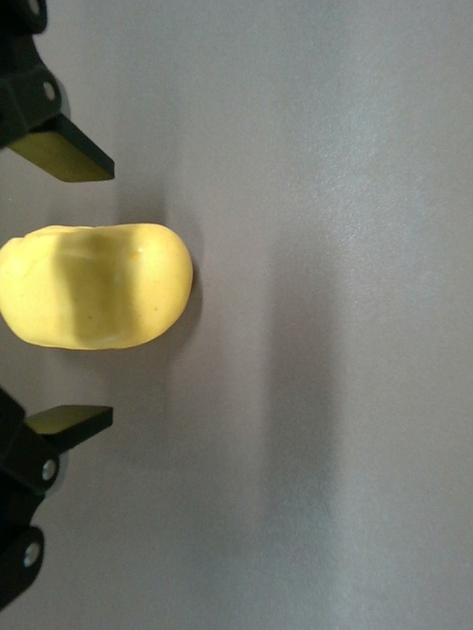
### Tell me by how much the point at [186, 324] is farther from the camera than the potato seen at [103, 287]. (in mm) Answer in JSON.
{"value_mm": 32}

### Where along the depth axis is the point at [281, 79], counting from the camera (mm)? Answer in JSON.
{"value_mm": 176}

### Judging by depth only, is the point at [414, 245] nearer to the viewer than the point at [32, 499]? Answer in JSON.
{"value": false}

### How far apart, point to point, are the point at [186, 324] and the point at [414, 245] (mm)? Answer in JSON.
{"value_mm": 107}

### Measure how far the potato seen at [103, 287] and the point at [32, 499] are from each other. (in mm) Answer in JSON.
{"value_mm": 78}

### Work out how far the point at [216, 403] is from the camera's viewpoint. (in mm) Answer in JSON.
{"value_mm": 179}

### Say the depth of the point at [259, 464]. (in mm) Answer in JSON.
{"value_mm": 174}

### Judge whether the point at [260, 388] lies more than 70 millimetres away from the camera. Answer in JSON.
{"value": true}

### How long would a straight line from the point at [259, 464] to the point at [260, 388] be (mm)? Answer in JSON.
{"value_mm": 35}

